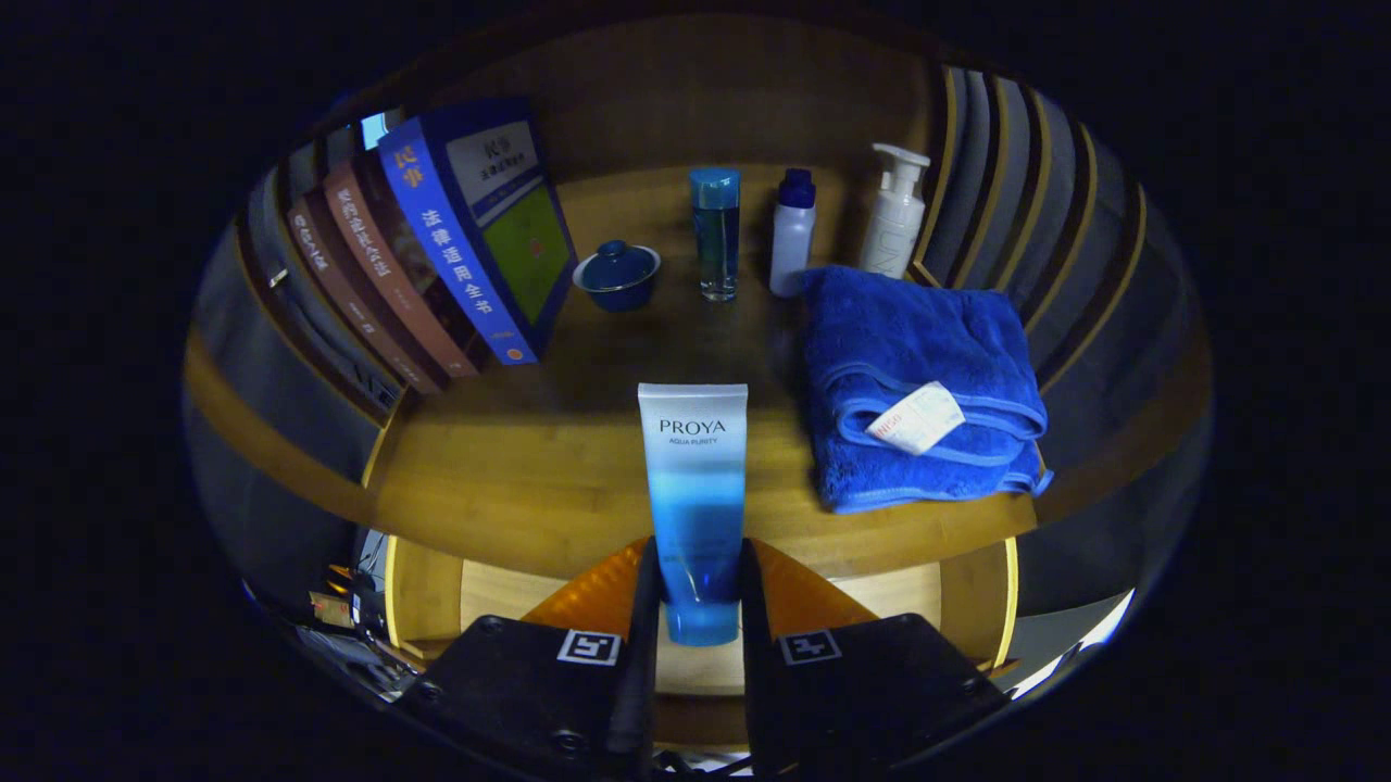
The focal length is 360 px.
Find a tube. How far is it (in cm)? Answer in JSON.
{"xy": [692, 414], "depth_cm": 9.6}
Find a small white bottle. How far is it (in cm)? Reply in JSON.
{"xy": [794, 218], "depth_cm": 23.6}
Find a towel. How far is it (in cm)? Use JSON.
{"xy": [900, 335], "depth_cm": 18.0}
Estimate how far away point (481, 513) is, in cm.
20.4
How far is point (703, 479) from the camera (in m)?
0.102
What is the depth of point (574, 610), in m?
0.073
